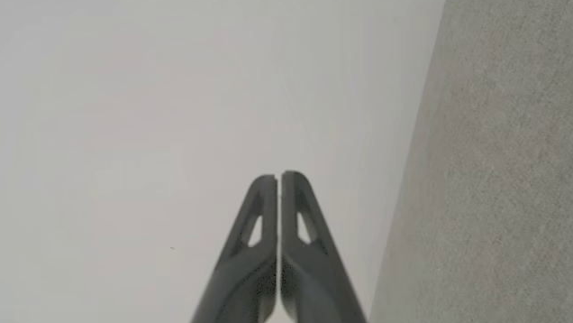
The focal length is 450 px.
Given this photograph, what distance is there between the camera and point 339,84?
0.62 m

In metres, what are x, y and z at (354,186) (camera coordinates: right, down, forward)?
(0.107, 0.038, 0.721)

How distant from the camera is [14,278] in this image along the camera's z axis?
847mm

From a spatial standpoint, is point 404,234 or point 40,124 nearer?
point 404,234

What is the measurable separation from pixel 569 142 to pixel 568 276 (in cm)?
6.2

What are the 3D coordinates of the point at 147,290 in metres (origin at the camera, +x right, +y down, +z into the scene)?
(-0.263, 0.240, 0.863)

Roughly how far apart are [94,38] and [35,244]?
421mm

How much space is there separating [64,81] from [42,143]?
11.9cm

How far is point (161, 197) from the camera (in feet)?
2.42

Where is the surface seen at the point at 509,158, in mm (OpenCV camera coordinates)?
(128, -2, 263)

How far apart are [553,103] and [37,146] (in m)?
0.69

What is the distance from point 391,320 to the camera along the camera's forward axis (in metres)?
0.52

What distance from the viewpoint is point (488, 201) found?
0.938 feet

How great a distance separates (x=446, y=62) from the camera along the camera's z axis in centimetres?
37.3

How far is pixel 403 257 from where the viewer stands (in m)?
0.48

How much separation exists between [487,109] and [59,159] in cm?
63.1

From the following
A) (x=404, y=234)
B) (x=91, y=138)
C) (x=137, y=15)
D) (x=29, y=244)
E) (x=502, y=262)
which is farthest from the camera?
(x=29, y=244)

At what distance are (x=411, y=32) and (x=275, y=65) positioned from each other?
185 mm

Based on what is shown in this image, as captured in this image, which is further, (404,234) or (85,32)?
(85,32)

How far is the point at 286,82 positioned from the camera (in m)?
0.62

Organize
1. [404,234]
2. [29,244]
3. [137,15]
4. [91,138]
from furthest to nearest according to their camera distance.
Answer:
[29,244] → [91,138] → [137,15] → [404,234]

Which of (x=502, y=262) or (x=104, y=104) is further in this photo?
(x=104, y=104)

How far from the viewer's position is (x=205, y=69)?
0.61 meters
